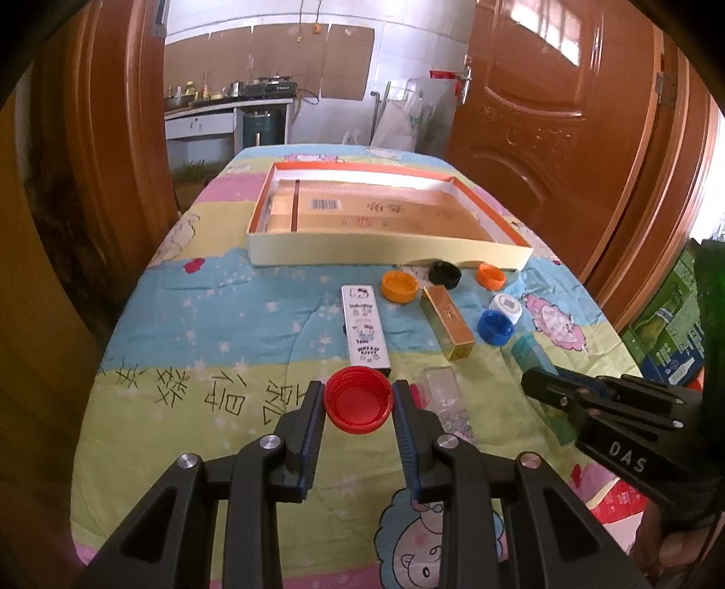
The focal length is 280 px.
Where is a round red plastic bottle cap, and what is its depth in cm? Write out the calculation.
Pixel: (358, 395)
Edges: (358, 366), (358, 433)
Span in pixels = 433 - 366 = 67 px
Real span: about 3.0 cm
Distance = focal length * real span / span in pixels = 280 * 3.0 / 67 = 12.5 cm
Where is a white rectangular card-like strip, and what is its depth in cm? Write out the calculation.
Pixel: (366, 346)
Edges: (346, 334), (381, 327)
Span in pixels = sqrt((381 - 346)^2 + (334 - 327)^2) = 36 px
Real span: about 2.5 cm
Distance = focal length * real span / span in pixels = 280 * 2.5 / 36 = 19.4 cm
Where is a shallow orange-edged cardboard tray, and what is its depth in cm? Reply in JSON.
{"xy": [300, 246], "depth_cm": 22.7}
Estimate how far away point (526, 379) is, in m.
0.154
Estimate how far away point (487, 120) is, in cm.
73.8
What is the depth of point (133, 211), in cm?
19.3
